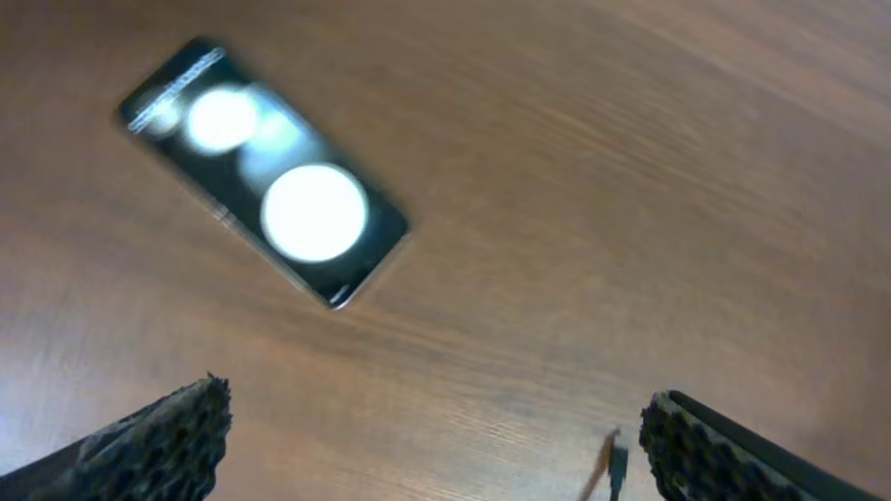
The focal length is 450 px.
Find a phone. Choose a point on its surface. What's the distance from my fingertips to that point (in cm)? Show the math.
Where the fingertips would meet: pixel (441, 411), depth ≈ 9.5 cm
Phone: pixel (280, 181), depth ≈ 25.8 cm
Ahead = object depth − fingertip depth = 25.8 − 9.5 = 16.3 cm
Right of the fingertips ≈ -9.4 cm
Down from the fingertips ≈ -7.4 cm
Total distance = √(ahead² + right² + down²) = √(16.3² + (-9.4)² + (-7.4)²) = 20.2 cm
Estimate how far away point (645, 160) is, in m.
0.309
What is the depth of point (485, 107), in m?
0.291
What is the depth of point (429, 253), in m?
0.278
